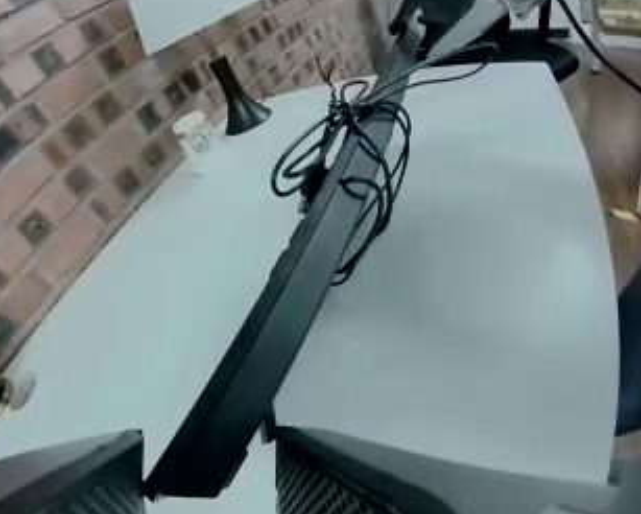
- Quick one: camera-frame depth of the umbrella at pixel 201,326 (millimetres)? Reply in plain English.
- I don't see any umbrella in this image.
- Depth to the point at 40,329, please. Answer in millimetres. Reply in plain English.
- About 329 mm.
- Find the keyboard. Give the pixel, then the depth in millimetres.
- 305,266, 116 mm
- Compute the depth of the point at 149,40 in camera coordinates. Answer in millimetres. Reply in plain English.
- Somewhere near 390 mm.
